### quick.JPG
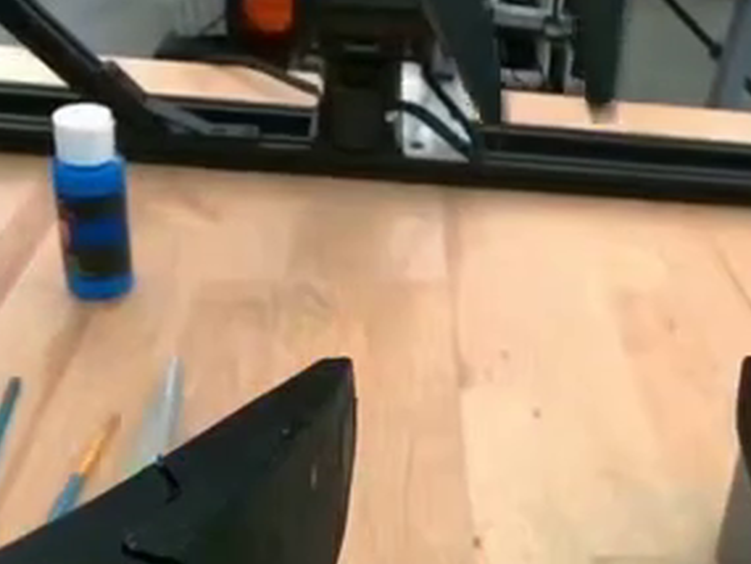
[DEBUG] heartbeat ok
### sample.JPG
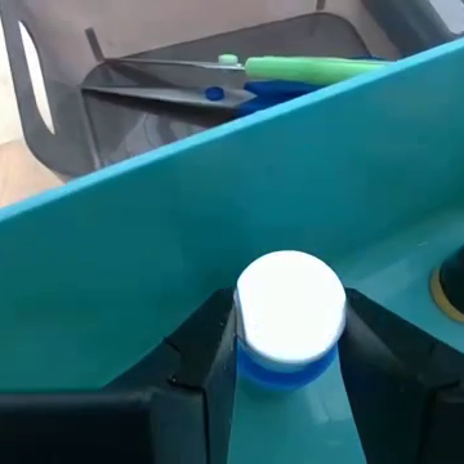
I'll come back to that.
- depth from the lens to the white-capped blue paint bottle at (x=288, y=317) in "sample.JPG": 9 cm
